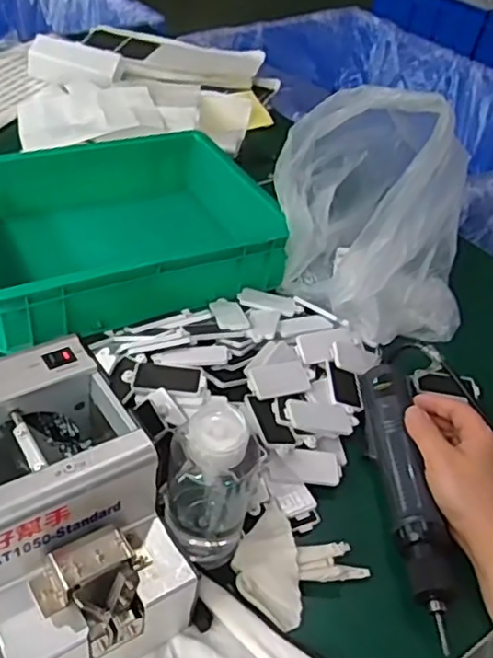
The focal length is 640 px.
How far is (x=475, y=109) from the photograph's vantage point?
4.421 feet

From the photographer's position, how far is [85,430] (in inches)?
18.28

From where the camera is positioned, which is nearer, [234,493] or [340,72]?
[234,493]

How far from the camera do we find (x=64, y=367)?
16.75 inches

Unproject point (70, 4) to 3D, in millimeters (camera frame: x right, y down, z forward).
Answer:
(-412, -751, 1507)

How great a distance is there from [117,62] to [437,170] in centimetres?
60.7

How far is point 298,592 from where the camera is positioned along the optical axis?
0.466m

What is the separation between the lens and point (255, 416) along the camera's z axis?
1.841 ft

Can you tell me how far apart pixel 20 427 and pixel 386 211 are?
0.405 meters

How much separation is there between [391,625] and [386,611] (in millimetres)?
10

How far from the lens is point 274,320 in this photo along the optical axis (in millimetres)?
670

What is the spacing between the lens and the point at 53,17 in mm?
1541

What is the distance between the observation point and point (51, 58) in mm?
997

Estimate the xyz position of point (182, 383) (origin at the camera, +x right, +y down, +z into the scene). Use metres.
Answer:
(-0.056, 0.048, 0.551)

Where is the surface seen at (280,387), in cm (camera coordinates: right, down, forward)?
(3.0, 5.5, 58.9)

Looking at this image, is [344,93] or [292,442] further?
[344,93]

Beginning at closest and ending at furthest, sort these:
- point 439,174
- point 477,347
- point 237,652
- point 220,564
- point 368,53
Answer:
point 237,652 < point 220,564 < point 439,174 < point 477,347 < point 368,53

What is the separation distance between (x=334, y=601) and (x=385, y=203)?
36.5 cm

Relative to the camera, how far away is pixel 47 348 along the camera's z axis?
0.431 meters

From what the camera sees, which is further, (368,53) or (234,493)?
(368,53)

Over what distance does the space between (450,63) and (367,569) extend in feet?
3.845

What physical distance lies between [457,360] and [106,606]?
0.777 m

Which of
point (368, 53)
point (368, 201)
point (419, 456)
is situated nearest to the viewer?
point (419, 456)
